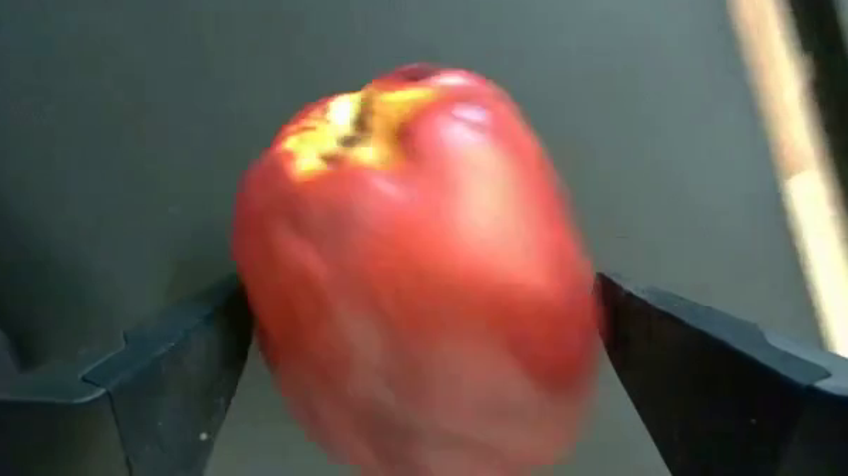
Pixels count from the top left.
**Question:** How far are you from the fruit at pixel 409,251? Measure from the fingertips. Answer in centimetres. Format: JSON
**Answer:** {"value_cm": 4}

